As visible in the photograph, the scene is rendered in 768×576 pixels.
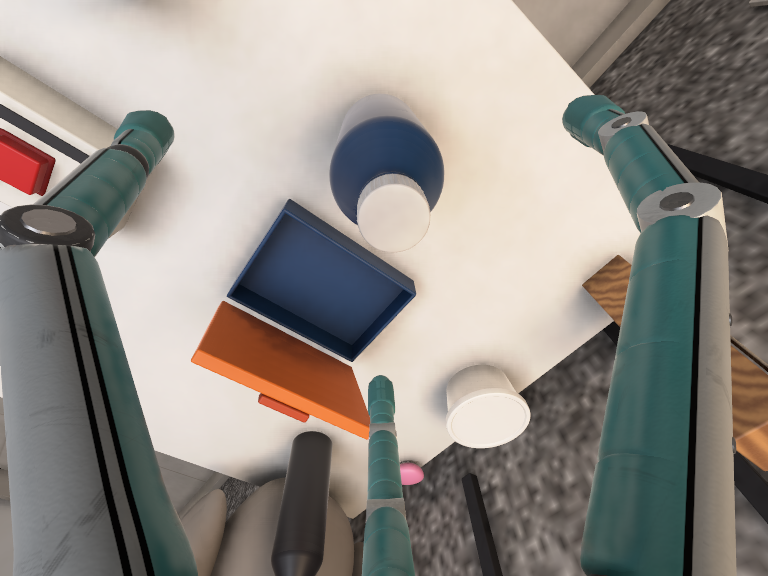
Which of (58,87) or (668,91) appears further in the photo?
(668,91)

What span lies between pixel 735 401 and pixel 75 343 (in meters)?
0.37

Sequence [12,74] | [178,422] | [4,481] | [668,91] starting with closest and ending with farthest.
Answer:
[12,74]
[178,422]
[668,91]
[4,481]

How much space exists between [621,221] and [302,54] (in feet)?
1.15

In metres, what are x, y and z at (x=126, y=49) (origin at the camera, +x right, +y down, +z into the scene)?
(-0.204, -0.189, 0.300)

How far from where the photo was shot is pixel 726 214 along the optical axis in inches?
18.71

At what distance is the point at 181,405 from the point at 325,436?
0.20 meters

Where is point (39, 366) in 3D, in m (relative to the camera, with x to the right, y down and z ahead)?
(-0.049, 0.011, 0.054)

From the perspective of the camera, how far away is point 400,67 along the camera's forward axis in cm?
31.4

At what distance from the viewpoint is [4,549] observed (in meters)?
1.58

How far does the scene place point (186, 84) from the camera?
314 millimetres

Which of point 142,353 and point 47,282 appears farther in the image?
point 142,353

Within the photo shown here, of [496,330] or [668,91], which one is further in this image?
[668,91]

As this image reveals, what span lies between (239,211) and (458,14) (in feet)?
0.84

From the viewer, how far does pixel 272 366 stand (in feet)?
1.05

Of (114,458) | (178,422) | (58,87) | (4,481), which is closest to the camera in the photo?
(114,458)

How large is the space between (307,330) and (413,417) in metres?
0.23

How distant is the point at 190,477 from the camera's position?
180.7 cm

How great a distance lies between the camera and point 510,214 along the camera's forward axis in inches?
15.26

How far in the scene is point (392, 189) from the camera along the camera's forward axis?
0.542ft

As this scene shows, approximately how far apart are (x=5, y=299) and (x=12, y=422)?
2.4 cm

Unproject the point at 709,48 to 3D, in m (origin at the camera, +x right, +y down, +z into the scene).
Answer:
(0.555, -0.408, 0.644)

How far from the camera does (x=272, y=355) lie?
341mm
